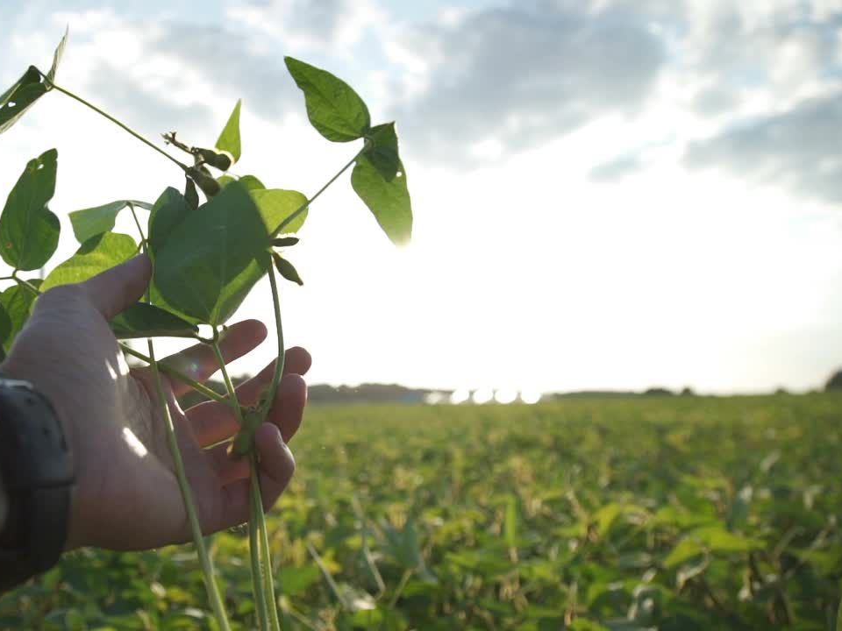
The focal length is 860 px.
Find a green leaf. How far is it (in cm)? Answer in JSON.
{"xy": [212, 258], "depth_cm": 28.3}
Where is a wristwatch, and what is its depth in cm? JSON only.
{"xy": [23, 484], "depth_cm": 26.7}
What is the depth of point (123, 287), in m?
0.316
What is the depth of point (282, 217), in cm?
31.5
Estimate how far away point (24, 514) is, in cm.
26.9
